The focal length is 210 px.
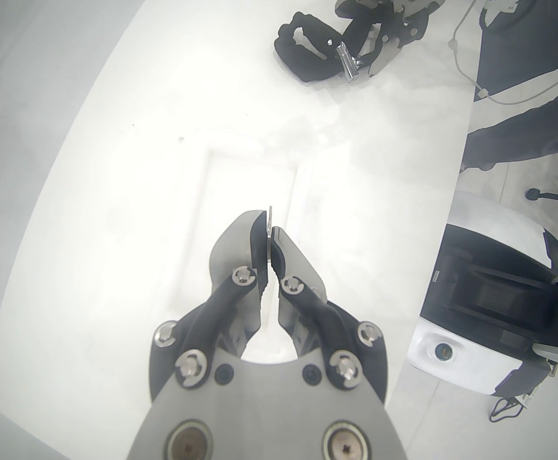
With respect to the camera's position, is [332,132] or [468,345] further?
[468,345]

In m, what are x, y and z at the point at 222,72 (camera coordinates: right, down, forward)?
(-0.077, -0.250, 0.319)

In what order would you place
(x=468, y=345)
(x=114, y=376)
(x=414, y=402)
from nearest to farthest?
(x=114, y=376) → (x=468, y=345) → (x=414, y=402)

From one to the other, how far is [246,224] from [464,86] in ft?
1.505

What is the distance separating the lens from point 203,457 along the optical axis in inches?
1.70

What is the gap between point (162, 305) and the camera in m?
0.286

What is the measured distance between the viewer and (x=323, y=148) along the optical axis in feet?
1.014

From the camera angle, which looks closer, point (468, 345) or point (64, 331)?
point (64, 331)

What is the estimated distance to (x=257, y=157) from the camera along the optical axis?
30.6cm

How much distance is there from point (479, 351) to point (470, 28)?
79.7 cm

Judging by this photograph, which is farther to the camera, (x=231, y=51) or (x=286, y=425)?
(x=231, y=51)

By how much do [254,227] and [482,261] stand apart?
853mm

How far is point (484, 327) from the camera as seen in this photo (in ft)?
1.867

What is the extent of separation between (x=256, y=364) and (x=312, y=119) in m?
0.333

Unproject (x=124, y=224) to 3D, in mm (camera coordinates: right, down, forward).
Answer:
(-213, -9, 297)

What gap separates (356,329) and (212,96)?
36.2cm

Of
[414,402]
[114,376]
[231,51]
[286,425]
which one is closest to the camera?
[286,425]

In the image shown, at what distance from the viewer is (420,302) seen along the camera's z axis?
0.290 metres

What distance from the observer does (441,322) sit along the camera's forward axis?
1.928 feet

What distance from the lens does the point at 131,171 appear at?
0.303 m

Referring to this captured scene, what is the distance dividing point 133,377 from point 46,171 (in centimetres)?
33.8

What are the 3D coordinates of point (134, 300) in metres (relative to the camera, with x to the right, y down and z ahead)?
(-0.192, 0.099, 0.287)

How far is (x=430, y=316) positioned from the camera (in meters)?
0.603
